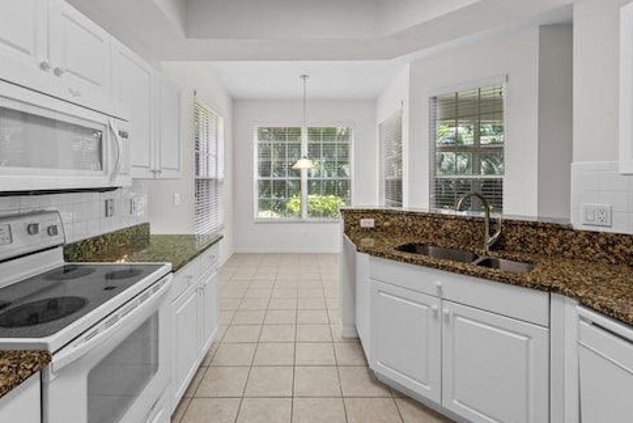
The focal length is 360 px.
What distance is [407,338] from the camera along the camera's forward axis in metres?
2.09

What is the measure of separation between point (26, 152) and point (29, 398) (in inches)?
29.9

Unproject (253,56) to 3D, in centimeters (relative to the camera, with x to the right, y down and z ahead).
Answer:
(-57, -138, 305)

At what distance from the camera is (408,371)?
2.10 meters

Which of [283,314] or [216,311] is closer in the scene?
[216,311]

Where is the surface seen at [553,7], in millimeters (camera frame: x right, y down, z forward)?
(1517, -1316, 2272)

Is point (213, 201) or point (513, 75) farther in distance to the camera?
point (213, 201)

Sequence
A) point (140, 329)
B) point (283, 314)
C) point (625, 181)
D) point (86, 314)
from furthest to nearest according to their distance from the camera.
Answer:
point (283, 314)
point (625, 181)
point (140, 329)
point (86, 314)

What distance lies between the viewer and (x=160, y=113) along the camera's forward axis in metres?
2.41

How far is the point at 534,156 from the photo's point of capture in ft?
11.4

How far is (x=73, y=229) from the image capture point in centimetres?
199

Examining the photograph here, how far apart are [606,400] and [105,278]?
2.04 metres

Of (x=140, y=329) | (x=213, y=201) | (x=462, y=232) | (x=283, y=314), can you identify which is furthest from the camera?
(x=213, y=201)

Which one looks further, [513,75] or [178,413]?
[513,75]

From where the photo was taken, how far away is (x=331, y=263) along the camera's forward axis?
18.8 ft

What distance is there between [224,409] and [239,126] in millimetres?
5022

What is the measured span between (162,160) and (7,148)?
1399mm

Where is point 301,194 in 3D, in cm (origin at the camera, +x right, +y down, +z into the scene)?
(-30, -33, 656)

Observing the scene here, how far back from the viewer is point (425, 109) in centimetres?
419

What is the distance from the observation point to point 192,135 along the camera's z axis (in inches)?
156

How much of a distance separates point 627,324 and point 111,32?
3123 millimetres

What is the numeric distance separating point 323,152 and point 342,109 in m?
0.85

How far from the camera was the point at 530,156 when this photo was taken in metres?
3.51
